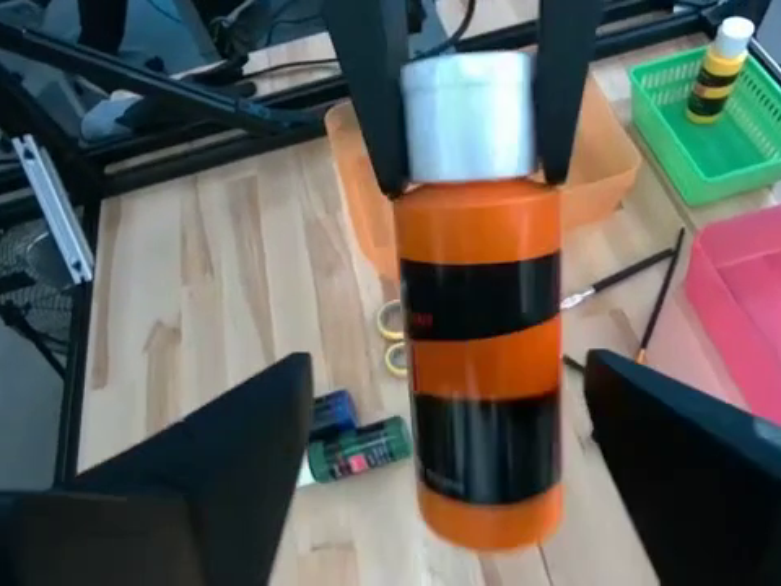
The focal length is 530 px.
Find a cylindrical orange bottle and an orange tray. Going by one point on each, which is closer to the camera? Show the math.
Cylindrical orange bottle: pixel (480, 218), depth ≈ 9.2 cm
Orange tray: pixel (606, 155), depth ≈ 50.6 cm
Compare the depths: 9.2 < 50.6
Closer to the camera: cylindrical orange bottle
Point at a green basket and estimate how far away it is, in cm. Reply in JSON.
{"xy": [726, 157], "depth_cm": 51.2}
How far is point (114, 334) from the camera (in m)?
0.521
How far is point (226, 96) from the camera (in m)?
0.552
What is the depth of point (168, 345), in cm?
50.6
